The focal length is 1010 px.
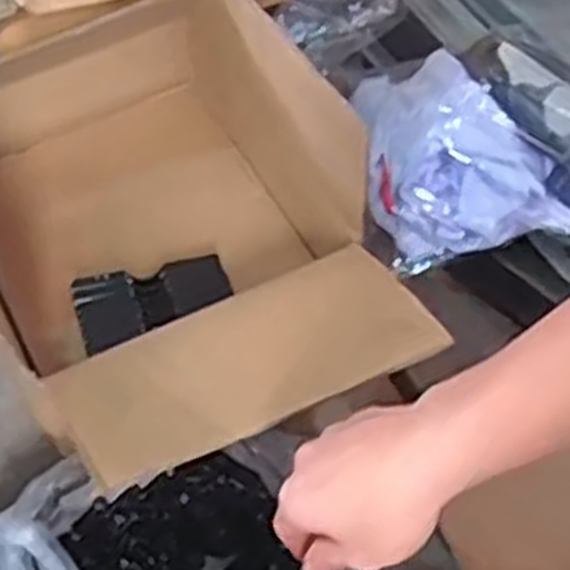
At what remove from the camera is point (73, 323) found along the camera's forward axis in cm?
83.7

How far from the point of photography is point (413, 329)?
708mm

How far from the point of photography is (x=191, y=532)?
2.588 ft

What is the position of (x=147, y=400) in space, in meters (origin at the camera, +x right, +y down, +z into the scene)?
(-0.096, 0.080, 0.690)

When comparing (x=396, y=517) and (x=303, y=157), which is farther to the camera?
(x=303, y=157)

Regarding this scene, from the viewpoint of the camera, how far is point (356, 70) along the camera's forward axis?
39.97 inches

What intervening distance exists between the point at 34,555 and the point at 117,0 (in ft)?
1.593

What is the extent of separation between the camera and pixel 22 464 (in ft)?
2.728

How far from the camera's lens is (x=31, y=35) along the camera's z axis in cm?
90.0

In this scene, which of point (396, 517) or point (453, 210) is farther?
point (453, 210)

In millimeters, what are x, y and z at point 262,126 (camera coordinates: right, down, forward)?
(-21, -142, 905)

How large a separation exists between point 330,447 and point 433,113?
40.6 cm

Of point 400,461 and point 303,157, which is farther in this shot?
point 303,157

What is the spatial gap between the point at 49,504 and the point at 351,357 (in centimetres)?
24.9

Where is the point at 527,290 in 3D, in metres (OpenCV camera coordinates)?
(0.205, 0.005, 0.889)

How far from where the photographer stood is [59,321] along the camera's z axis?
2.796 ft

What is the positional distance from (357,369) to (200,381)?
10.9cm

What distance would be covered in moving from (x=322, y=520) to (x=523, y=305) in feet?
1.335

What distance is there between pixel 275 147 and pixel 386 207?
111 millimetres

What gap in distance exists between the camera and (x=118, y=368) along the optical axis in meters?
0.720

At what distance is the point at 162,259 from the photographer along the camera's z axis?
87.5 cm
